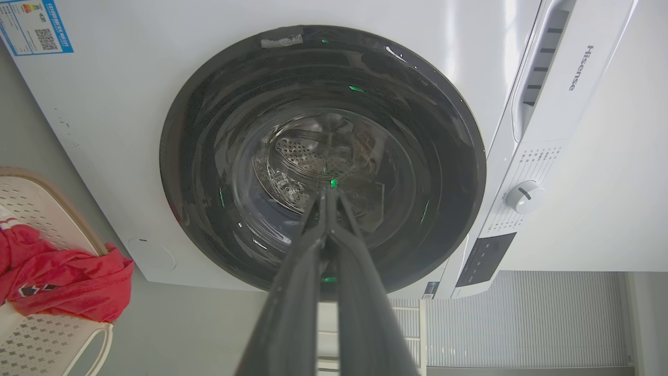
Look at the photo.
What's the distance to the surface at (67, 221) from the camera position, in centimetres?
I'd say 35.4 cm.
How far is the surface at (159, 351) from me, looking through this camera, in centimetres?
66.1 cm.
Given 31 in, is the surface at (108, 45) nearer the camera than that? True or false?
true
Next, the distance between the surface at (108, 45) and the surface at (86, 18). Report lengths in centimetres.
They're about 4.1 cm apart.
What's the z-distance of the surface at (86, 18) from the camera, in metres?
Looks like 0.319 m.
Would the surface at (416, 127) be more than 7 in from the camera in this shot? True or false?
true
